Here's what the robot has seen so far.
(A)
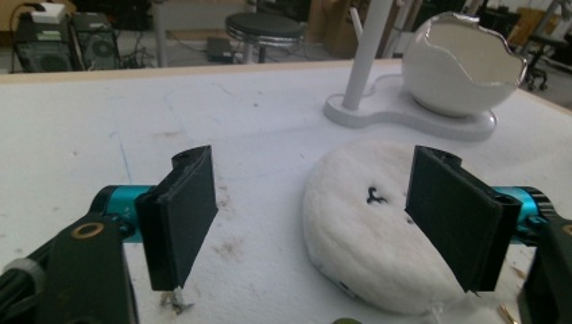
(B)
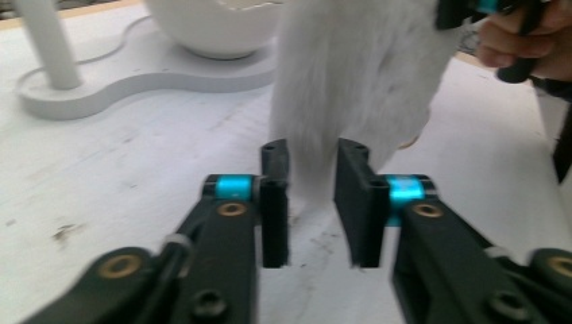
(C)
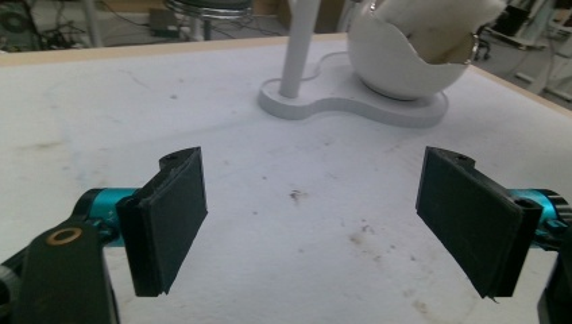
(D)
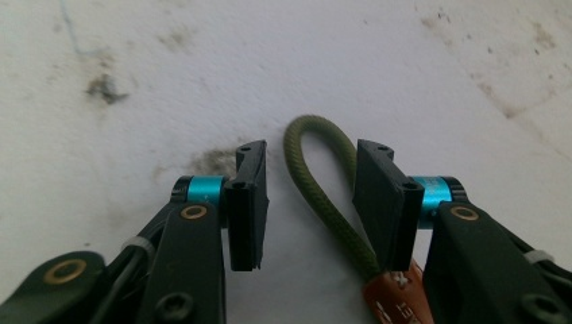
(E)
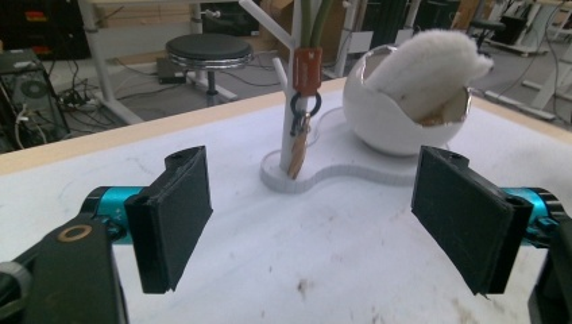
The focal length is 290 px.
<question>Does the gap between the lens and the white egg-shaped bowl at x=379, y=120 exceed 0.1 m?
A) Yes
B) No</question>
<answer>A)</answer>
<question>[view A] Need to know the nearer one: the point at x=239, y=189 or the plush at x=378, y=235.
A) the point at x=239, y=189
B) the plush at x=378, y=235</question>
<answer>B)</answer>
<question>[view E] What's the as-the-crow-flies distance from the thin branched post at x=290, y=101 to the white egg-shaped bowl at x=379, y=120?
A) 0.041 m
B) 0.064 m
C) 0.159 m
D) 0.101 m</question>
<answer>D)</answer>
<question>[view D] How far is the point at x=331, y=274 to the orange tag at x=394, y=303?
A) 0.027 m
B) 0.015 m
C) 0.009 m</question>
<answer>A)</answer>
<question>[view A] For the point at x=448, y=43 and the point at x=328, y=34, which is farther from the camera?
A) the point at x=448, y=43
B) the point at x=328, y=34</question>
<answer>B)</answer>
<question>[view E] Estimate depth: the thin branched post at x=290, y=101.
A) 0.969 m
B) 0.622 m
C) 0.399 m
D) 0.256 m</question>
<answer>D)</answer>
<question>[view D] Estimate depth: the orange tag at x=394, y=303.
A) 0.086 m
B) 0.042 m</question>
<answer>A)</answer>
